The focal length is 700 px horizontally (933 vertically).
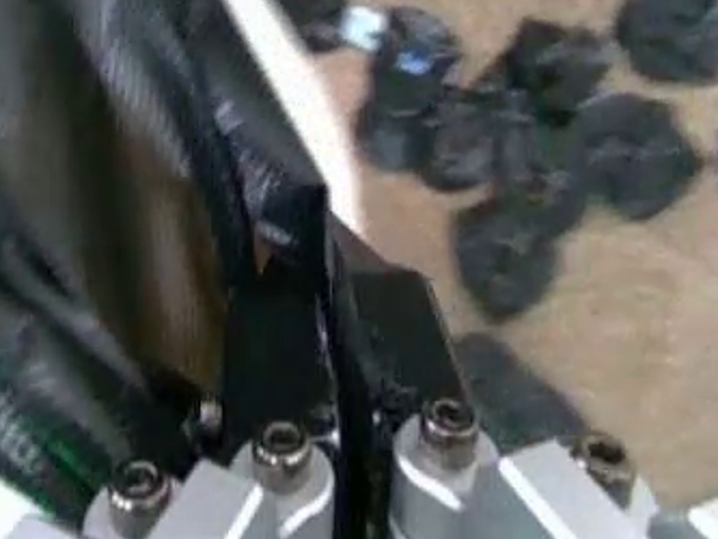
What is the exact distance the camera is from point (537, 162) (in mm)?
482

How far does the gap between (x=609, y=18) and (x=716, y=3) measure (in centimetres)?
6.3

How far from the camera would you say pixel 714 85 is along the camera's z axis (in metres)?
0.48

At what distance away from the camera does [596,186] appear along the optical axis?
0.47 metres

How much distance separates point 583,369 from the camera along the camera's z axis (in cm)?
43.3

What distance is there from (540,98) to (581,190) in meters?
0.06

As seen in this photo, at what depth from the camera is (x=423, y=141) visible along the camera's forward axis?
504 millimetres

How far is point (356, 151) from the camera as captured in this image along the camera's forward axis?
51.0 centimetres

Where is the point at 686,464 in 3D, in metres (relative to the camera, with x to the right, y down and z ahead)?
(0.169, 0.077, 0.404)

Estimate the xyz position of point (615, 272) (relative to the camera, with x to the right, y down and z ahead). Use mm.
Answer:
(150, 1, 449)

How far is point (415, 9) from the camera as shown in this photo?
1.767 feet

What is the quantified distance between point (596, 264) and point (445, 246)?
90 millimetres

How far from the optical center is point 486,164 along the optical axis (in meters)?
0.49

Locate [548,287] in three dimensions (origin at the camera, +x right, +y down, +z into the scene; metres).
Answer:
(0.113, 0.008, 0.454)

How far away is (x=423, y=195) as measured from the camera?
1.610 ft

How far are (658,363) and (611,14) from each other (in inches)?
7.36
